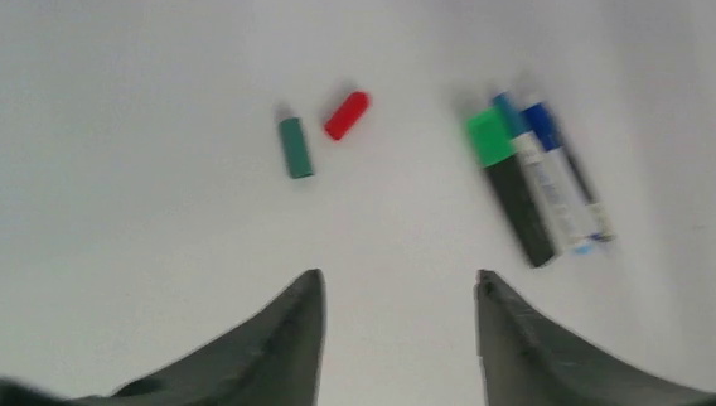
The point at (322, 97) sits three hundred one millimetres from the camera.
Looking at the point at (354, 266) and the point at (274, 404), what sits nearer the lens is the point at (274, 404).
The camera sees the point at (325, 42) at a depth of three hundred eight millimetres.
The depth of the point at (680, 382) is three hundred eighty-four millimetres.
Measured from the camera, the point at (456, 139) is three hundred thirty-five millimetres away.
Relative to the camera, the point at (634, 333) sits at a depth of three hundred seventy-two millimetres.
